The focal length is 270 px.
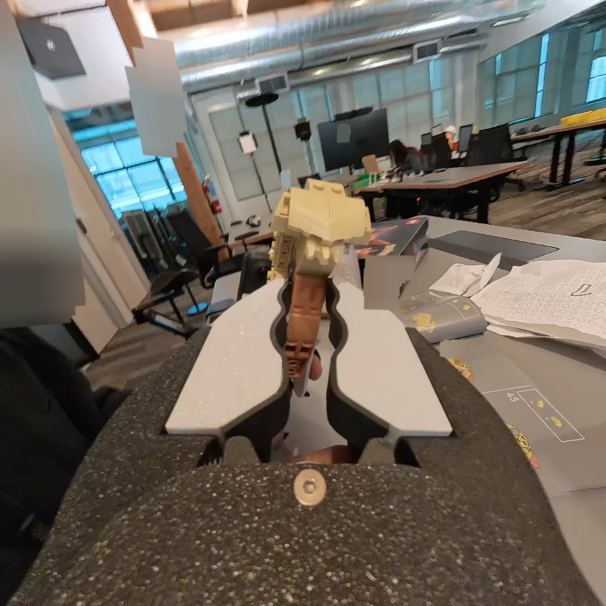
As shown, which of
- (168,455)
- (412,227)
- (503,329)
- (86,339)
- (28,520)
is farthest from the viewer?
(86,339)

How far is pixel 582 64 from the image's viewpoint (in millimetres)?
4790

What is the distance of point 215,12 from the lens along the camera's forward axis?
3.799 metres

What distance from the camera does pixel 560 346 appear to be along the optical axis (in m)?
0.301

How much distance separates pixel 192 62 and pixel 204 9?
67.8 cm

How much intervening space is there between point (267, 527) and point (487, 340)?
0.374m

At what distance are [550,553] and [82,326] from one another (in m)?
3.333

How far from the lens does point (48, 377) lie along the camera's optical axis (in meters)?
0.279

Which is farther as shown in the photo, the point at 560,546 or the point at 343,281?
the point at 343,281

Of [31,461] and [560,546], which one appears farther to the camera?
[31,461]

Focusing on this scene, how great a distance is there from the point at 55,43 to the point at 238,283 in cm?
429.2

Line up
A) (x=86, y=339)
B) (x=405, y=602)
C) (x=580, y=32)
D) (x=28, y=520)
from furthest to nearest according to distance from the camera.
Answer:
(x=580, y=32) → (x=86, y=339) → (x=28, y=520) → (x=405, y=602)

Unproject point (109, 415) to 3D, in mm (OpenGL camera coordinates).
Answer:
(-238, -138, -343)

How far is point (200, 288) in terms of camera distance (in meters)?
3.743

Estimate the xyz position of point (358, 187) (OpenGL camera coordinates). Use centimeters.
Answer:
(79.5, 166.8, -384.8)

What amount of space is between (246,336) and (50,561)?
59mm

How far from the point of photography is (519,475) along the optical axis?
55 millimetres

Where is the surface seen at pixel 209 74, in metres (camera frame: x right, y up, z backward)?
(-1.436, 3.526, -4.161)

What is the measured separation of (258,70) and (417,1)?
251.3cm

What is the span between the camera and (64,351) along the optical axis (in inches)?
28.81

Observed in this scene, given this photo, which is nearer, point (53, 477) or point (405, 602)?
point (405, 602)

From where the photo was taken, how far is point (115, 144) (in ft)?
15.081

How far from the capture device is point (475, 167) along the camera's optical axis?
2691 mm
